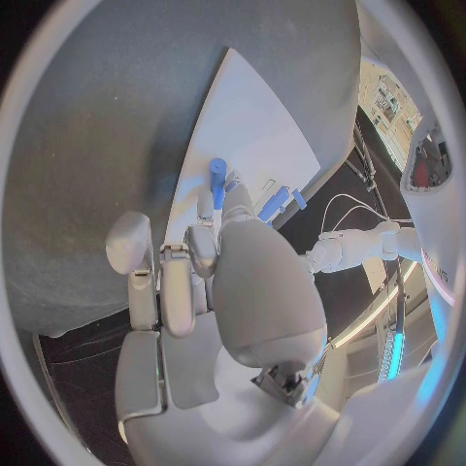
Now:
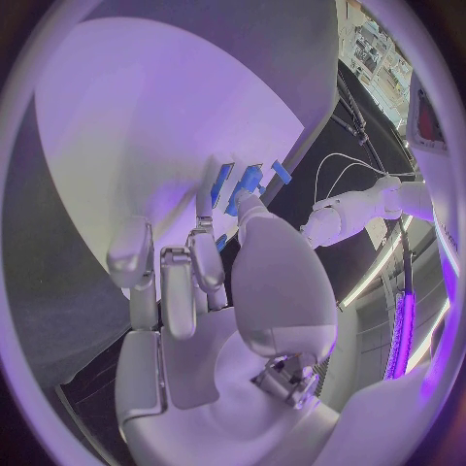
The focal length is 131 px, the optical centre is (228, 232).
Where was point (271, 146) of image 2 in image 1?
[296, 175]
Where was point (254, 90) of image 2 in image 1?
[298, 138]
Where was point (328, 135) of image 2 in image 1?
[341, 176]
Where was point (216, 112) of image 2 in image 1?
[277, 146]
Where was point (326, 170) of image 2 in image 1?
[334, 207]
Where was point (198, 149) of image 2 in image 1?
[261, 164]
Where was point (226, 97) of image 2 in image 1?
[284, 139]
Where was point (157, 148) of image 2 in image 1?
[247, 154]
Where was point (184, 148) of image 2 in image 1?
[257, 160]
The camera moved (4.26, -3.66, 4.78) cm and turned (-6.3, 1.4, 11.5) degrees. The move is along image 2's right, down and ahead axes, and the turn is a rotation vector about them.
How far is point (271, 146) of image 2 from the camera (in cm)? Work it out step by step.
Same point in image 1: (296, 175)
Lens distortion: too large to triangulate
Depth ≈ 17.9 cm
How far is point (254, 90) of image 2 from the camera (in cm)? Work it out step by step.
Same point in image 1: (298, 138)
Lens distortion: too large to triangulate
Depth ≈ 7.9 cm
